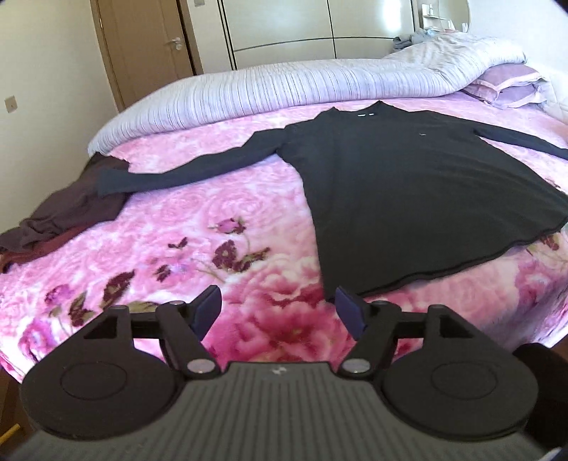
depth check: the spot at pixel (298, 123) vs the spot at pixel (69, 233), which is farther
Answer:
The spot at pixel (298, 123)
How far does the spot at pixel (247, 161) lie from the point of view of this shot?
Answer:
50.9 centimetres
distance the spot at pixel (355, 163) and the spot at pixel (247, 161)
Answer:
20.8 centimetres
